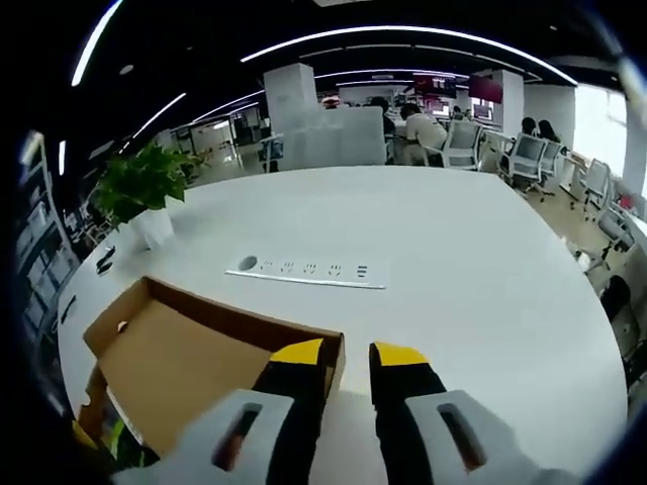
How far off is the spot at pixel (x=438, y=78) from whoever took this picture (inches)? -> 81.6 in
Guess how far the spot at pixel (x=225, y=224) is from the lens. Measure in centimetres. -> 53.5 cm
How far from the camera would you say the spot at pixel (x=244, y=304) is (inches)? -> 11.8 in
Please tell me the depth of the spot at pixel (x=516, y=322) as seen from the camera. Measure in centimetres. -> 20.6 cm
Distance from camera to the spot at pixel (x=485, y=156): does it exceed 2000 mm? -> yes
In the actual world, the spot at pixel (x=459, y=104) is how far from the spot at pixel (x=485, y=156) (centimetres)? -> 88.4 cm
